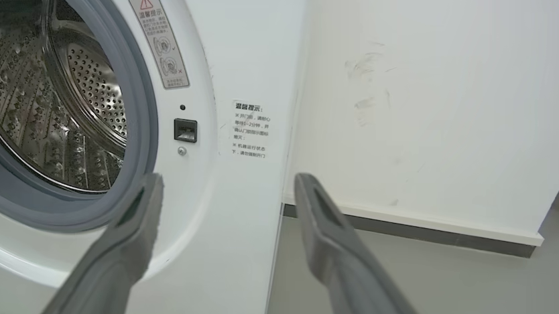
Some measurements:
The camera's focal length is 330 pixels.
<question>Is the point at (82, 299) further back in the scene than the point at (289, 54)?</question>
<answer>nope</answer>
<question>Is the point at (230, 167) further back in the scene than the point at (377, 128)?</question>
<answer>nope</answer>
<question>Is the point at (195, 33) further back in the scene than the point at (117, 265)?</question>
<answer>yep</answer>
<question>is the point at (496, 164) further away than 400 mm from cam</question>
<answer>yep</answer>
